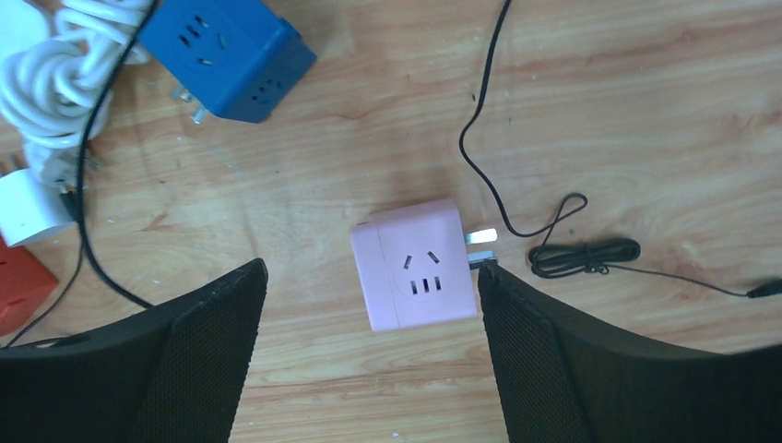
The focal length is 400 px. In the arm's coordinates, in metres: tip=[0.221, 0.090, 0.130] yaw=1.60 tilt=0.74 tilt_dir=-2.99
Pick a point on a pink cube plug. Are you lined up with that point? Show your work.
Pink cube plug: at (415, 263)
Spot straight below the gripper: (388, 241)
Offset right in the picture ≈ 0.014 m
Offset up in the picture ≈ -0.011 m
Picture right, in the arm's axes = (cos(yaw), sin(yaw)) = (cos(1.60), sin(1.60)) = (-0.029, 1.000)
Picture up, in the arm's axes = (-sin(yaw), cos(yaw)) = (-1.000, -0.029)
Move = offset right · picture right + offset up · picture up = 0.014 · (-0.029, 1.000) + (-0.011) · (-1.000, -0.029) = (0.011, 0.014) m
New position = tip + move = (0.221, 0.090) + (0.011, 0.014) = (0.232, 0.104) m
Length of the move = √(0.011² + 0.014²) = 0.018 m
Lined up (within 0.02 m)? 0.018 < 0.02, so yes
